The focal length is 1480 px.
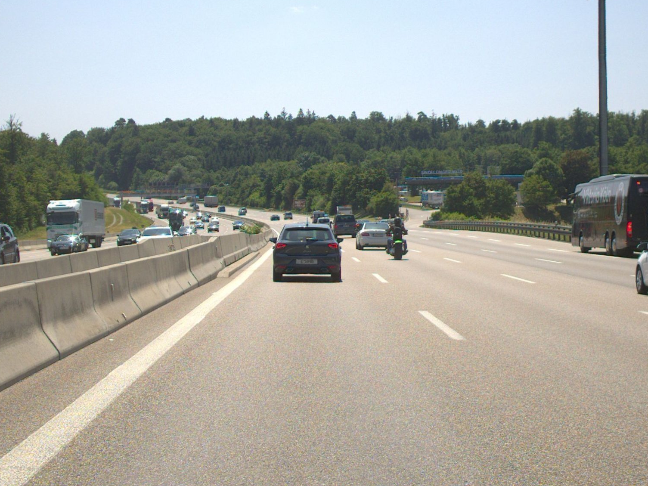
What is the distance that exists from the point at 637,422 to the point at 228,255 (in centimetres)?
2991

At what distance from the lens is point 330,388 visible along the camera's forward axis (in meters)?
13.2

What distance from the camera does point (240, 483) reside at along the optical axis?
27.4 feet

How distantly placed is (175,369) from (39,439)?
4.68 metres

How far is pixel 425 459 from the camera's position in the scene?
932 cm

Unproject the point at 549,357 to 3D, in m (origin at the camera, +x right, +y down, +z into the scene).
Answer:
(2.49, 1.25, 16.32)

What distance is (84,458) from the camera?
921 centimetres

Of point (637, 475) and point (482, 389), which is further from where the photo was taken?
point (482, 389)

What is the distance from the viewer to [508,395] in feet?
41.5

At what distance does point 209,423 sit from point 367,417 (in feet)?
4.07

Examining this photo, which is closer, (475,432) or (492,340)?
(475,432)

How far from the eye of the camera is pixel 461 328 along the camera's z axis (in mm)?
20491

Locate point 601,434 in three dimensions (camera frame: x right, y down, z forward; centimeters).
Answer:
(196, 134, 1040)

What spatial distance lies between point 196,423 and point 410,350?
638 centimetres

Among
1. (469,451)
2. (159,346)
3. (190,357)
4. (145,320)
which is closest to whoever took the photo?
(469,451)

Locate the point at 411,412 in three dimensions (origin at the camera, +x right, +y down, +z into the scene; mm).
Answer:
(687, 1317, 11562)

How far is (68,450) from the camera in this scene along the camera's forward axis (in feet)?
31.3

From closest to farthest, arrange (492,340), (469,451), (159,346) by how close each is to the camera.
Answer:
(469,451) < (159,346) < (492,340)

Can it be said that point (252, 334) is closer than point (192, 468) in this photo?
No

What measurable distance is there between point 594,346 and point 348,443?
27.8 ft

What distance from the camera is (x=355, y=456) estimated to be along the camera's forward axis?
940 centimetres

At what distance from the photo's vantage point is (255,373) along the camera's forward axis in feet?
46.9

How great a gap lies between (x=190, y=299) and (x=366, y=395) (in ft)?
47.5
